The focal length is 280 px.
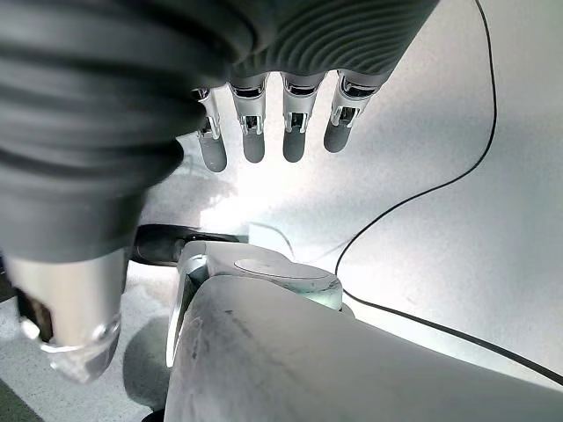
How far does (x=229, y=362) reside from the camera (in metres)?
0.09

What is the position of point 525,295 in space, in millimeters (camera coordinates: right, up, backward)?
(706, -197, -759)

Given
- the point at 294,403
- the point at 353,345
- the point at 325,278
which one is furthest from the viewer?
the point at 325,278

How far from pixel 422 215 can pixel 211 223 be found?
511 millimetres

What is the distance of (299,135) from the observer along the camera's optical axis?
0.593ft

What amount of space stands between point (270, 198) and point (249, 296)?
51.3 centimetres

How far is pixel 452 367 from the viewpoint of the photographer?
0.248ft

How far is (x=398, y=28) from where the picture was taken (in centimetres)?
7.4

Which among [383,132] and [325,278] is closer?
[325,278]

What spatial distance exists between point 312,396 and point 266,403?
0.01 metres

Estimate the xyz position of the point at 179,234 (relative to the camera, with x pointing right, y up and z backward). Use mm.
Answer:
(-180, -21, -568)

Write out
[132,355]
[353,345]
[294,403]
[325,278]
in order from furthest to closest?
[132,355] → [325,278] → [353,345] → [294,403]

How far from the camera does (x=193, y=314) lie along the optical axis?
0.403 feet

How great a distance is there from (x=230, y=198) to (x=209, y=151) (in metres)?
0.45

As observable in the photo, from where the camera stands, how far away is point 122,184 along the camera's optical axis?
5.5 cm

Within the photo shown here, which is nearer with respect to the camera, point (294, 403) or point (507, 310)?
point (294, 403)

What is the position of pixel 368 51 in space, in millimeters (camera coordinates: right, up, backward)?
(29, 50, -81)

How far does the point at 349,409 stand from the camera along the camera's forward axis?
0.06 m

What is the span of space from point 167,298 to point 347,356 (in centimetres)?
57.3

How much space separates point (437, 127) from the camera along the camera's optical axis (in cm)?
71.1

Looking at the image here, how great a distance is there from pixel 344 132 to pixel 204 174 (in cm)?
47.2

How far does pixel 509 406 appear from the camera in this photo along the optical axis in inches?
2.44

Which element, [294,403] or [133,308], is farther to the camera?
[133,308]
